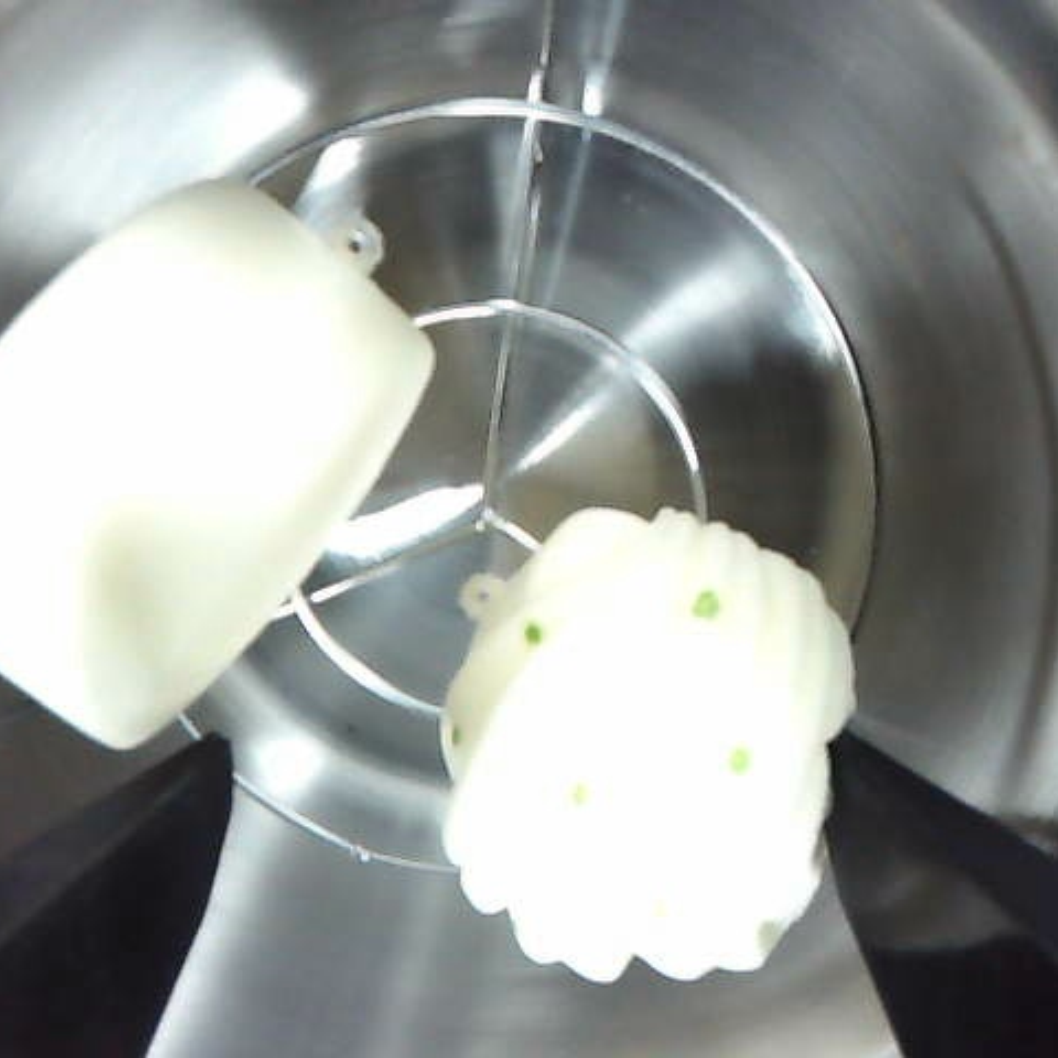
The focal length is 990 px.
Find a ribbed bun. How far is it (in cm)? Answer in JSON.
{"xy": [653, 739], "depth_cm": 10.9}
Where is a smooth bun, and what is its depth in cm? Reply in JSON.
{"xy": [153, 483], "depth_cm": 9.7}
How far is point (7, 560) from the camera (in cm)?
9.9
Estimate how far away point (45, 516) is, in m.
0.097
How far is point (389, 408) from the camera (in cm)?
11.0
